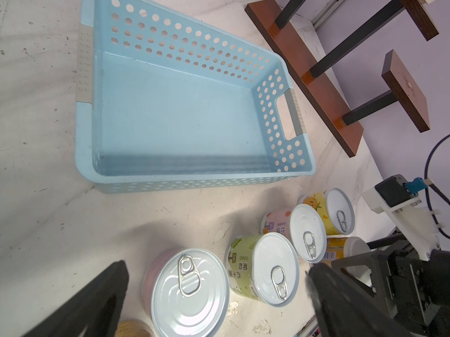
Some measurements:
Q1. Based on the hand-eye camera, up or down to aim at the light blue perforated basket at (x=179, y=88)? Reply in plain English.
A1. In the camera picture, the jaws need to travel toward the light blue perforated basket by going up.

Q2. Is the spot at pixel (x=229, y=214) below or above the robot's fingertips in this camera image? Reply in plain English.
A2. The spot at pixel (x=229, y=214) appears above the robot's fingertips in the camera image.

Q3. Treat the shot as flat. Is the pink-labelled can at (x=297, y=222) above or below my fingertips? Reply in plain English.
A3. In the shot, the pink-labelled can at (x=297, y=222) is above the fingertips.

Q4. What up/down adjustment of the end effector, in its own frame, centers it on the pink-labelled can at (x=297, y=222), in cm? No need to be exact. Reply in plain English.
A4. The TCP, moving up or down in the gripper's frame to center on the pink-labelled can at (x=297, y=222), needs to go 10 cm down.

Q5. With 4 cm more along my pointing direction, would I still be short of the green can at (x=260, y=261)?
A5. yes

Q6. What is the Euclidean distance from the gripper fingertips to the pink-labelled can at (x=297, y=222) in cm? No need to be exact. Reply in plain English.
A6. The gap between the jaw tips and the pink-labelled can at (x=297, y=222) is about 21 cm.

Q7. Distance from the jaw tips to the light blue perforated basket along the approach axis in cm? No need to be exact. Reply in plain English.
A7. Along where the gripper points, the separation between its tips and the light blue perforated basket is 27 cm.

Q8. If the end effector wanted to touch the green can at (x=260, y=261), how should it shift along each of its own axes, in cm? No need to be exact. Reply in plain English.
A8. In the gripper frame, the offset from the fingertips to the green can at (x=260, y=261) is 5 cm right, 10 cm down and 9 cm forward.

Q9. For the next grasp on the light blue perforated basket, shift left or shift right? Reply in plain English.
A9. To bring the tool in line with the light blue perforated basket, nudge it left.

